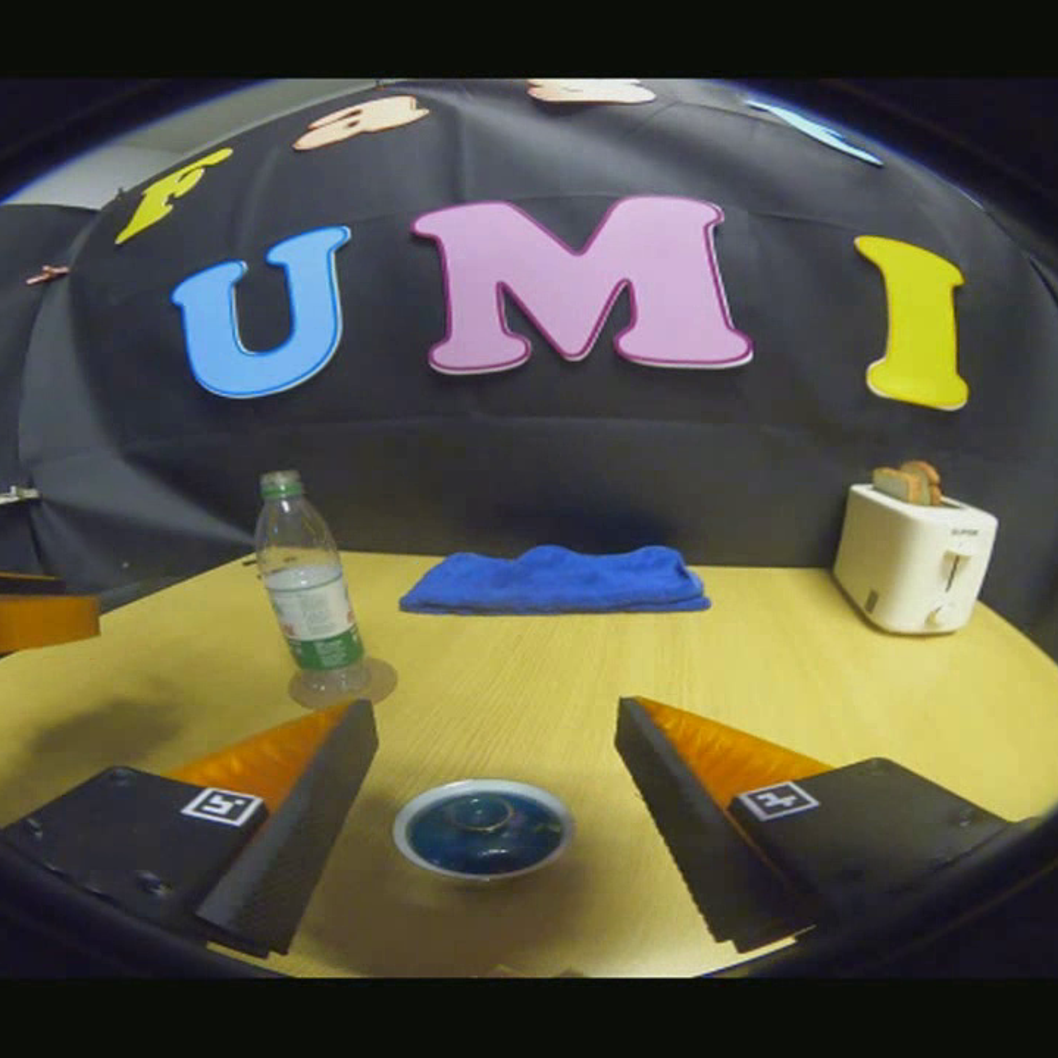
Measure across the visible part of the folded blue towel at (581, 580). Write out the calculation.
Actual size ≈ 32.2 cm
Endpoints: (419, 580), (700, 580)
Size in the image = 700 - 419 = 281 px
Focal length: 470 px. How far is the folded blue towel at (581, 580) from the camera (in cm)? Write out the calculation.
Depth = focal length * actual size / size in the image = 470 * 32.2 / 281 = 53.9 cm
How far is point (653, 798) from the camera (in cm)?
10.6
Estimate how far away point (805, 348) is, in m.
0.408
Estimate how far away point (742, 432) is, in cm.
47.6
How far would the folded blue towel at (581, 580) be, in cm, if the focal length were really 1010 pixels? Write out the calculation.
Depth = focal length * actual size / size in the image = 1010 * 32.2 / 281 = 115.7 cm
